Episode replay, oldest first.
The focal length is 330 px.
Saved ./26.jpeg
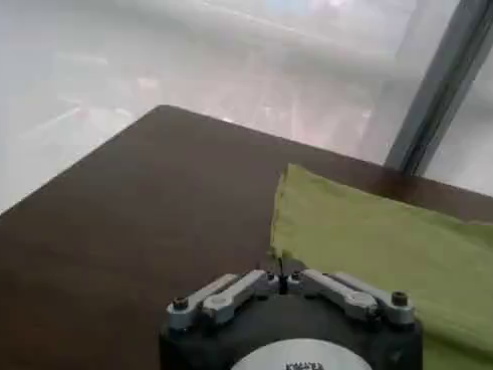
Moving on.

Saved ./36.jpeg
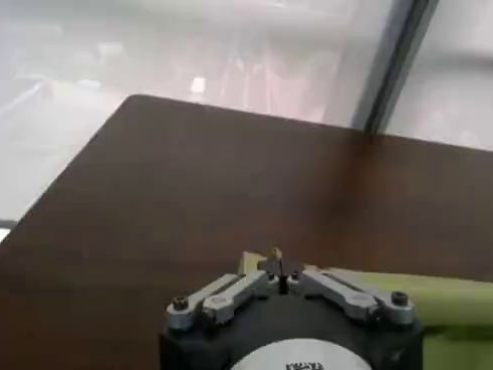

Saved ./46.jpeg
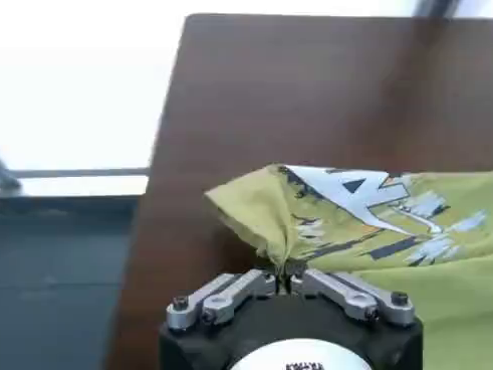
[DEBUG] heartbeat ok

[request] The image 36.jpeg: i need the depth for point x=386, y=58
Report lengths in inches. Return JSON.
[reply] {"result_in": 29.7}
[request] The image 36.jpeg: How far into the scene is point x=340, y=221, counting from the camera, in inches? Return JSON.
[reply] {"result_in": 17.0}
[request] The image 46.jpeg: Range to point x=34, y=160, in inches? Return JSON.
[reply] {"result_in": 43.6}
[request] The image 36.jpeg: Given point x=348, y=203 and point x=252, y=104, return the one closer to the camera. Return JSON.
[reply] {"result": "point x=348, y=203"}
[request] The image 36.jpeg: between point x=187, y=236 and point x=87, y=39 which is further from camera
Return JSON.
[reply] {"result": "point x=87, y=39"}
